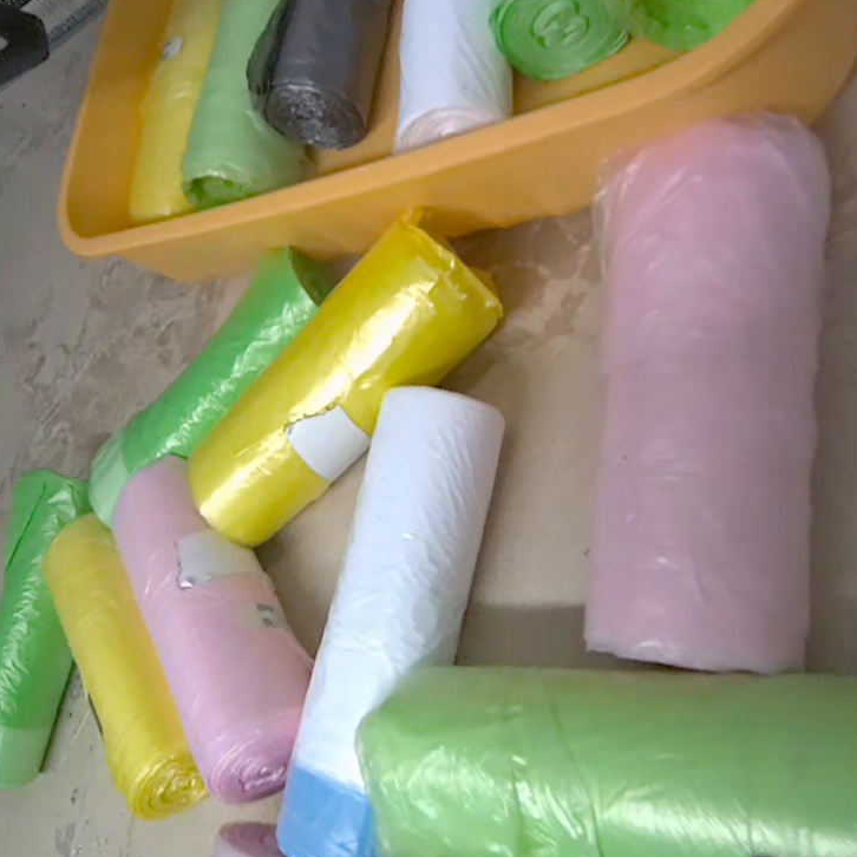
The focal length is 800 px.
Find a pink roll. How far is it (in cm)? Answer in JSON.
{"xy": [719, 198], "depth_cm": 20.5}
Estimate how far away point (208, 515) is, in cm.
32.0
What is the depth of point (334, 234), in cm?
31.1
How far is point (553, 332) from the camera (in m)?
0.283
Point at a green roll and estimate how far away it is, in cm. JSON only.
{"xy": [616, 784], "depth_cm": 18.5}
